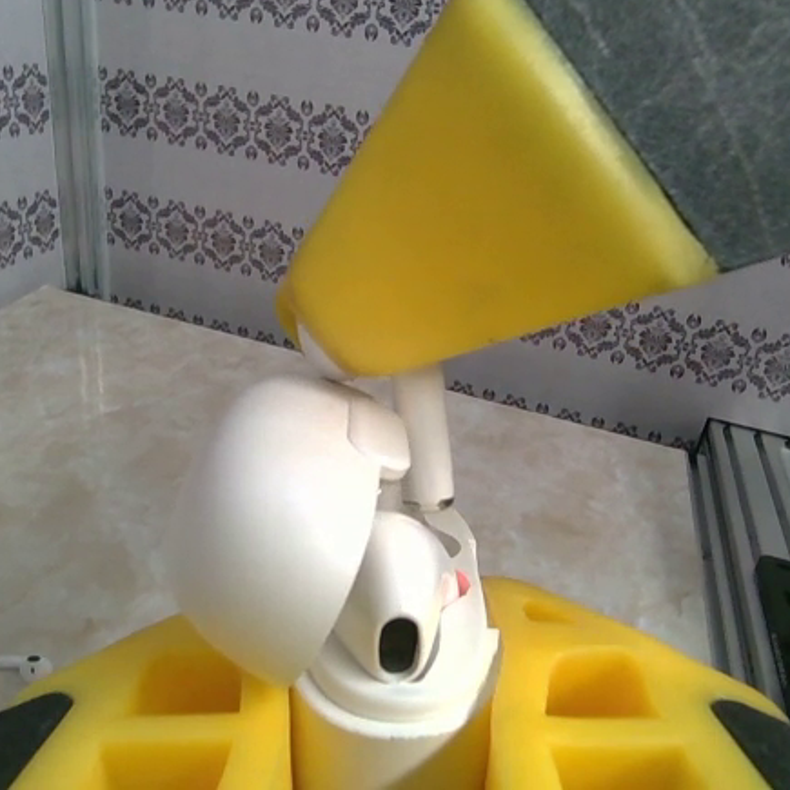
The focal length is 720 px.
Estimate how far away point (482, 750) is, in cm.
6.2
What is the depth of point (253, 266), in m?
0.811
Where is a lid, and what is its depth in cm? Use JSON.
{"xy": [276, 503], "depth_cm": 6.0}
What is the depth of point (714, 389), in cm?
70.7
